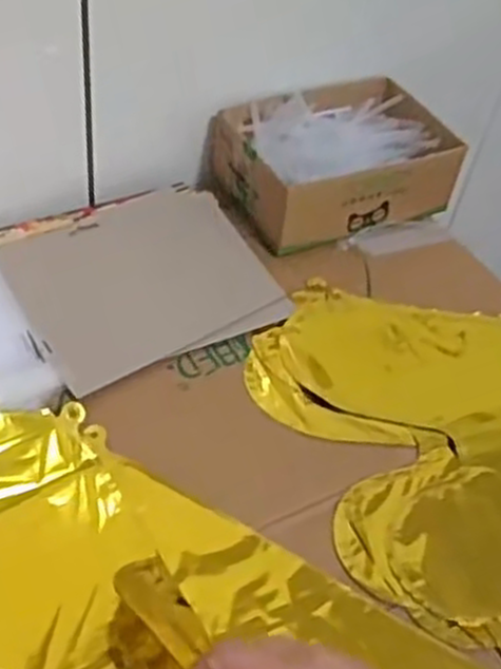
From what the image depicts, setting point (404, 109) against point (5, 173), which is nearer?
point (5, 173)

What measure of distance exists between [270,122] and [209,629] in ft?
1.473

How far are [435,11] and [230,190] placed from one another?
13.50 inches

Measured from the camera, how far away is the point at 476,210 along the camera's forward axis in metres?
1.376

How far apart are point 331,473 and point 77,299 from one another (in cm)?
22.7

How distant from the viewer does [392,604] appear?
0.499 m

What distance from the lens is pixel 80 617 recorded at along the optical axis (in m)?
0.468

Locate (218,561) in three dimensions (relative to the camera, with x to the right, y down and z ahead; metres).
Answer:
(-0.020, 0.142, 0.506)

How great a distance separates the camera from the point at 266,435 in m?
0.588

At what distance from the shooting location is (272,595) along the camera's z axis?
494mm

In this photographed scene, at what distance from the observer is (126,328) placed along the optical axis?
0.608m

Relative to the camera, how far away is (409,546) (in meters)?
0.529

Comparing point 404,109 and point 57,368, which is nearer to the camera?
point 57,368

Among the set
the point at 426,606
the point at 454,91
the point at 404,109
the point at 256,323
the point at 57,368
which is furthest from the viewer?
the point at 454,91

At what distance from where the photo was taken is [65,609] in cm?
46.9

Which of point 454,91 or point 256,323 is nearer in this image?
point 256,323

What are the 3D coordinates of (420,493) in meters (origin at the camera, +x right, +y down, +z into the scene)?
(0.114, 0.107, 0.554)

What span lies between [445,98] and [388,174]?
34.0 centimetres

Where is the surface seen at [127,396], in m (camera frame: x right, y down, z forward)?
(-0.091, 0.045, 0.597)

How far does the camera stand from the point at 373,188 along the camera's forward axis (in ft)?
2.300

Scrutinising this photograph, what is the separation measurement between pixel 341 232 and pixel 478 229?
76.3 cm

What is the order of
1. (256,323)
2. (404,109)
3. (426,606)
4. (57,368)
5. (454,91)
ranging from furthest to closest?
1. (454,91)
2. (404,109)
3. (256,323)
4. (57,368)
5. (426,606)

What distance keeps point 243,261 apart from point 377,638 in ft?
1.047
